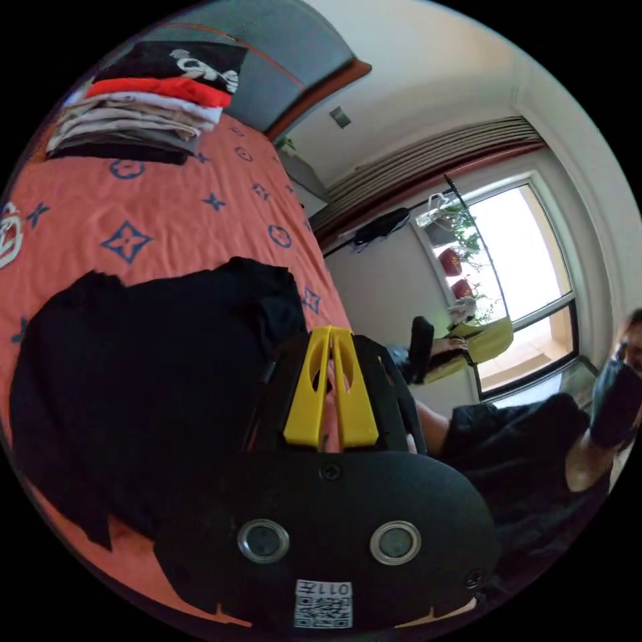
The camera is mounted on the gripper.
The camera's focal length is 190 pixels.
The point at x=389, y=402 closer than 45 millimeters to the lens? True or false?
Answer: false
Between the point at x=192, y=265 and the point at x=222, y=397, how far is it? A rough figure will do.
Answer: 195 millimeters
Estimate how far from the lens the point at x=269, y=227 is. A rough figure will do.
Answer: 416 millimeters
